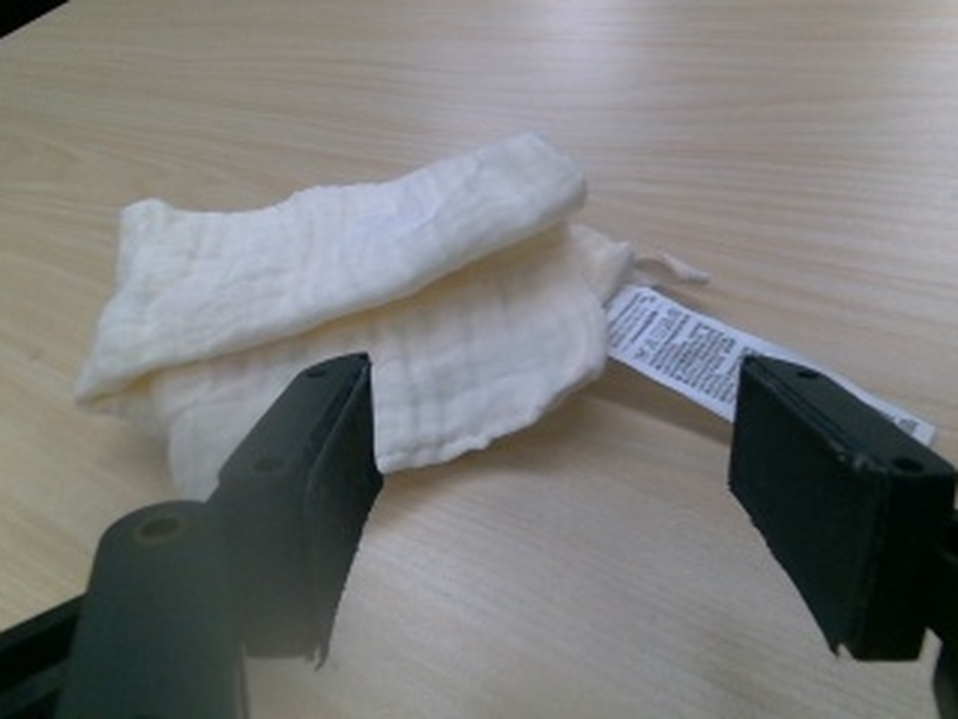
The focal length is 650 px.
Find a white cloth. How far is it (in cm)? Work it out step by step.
Location: (429, 271)
Edges: (86, 368), (623, 274)
Size in pixels = sqrt((623 - 86)**2 + (368 - 274)**2) = 545 px
Actual size ~ 15.5 cm
Distance = focal length * actual size / size in pixels = 650 * 15.5 / 545 = 18.5 cm
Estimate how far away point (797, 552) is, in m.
0.081
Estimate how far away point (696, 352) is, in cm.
17.2
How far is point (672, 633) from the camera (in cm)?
13.5
